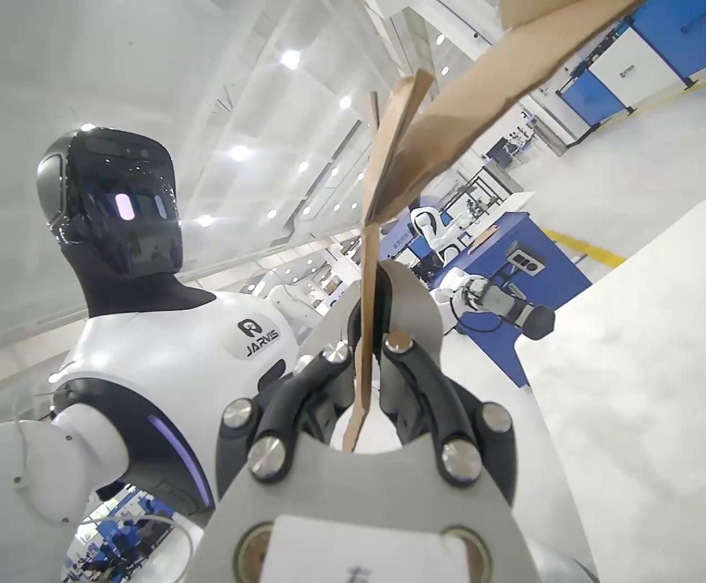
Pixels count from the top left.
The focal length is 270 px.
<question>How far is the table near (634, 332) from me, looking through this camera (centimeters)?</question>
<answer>about 47.6 centimeters</answer>
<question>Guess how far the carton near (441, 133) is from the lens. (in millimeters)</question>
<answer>about 85 millimeters</answer>
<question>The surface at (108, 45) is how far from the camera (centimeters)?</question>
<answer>about 228.3 centimeters</answer>
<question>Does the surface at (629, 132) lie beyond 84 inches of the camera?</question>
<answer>yep</answer>
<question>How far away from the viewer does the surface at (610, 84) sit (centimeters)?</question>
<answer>about 370.4 centimeters</answer>
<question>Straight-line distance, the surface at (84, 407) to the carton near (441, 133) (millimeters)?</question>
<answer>about 396 millimeters</answer>
